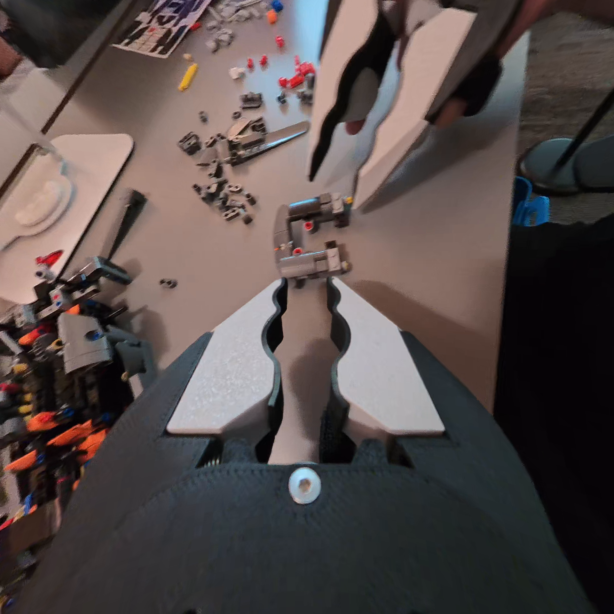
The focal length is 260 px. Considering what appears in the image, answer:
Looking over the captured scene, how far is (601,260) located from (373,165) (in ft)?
0.521

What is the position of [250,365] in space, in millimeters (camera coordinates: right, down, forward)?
(-17, 18, 80)

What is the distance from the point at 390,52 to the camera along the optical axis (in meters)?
0.165

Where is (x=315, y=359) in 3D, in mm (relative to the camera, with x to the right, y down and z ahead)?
(6, 36, 173)

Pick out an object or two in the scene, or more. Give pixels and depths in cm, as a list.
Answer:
- printed sheet [166,26]: 38.6 cm
- pale board [66,186]: 30.1 cm
- small grey U-shaped brick assembly [303,265]: 17.5 cm
- grey table [415,299]: 16.9 cm

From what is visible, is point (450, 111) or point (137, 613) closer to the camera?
point (137, 613)

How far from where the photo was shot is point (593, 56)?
3.454 ft

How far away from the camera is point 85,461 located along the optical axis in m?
0.158

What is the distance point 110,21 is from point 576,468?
0.835m

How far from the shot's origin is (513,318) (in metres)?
0.185

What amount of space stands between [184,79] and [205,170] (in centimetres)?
16.1

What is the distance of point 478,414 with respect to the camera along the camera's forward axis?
0.216 feet

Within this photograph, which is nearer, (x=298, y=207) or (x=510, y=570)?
(x=510, y=570)

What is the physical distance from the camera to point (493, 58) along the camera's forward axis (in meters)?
0.132

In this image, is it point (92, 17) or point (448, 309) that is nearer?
point (448, 309)

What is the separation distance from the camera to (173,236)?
24.3cm

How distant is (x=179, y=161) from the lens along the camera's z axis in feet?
0.908

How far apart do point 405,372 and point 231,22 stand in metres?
0.498
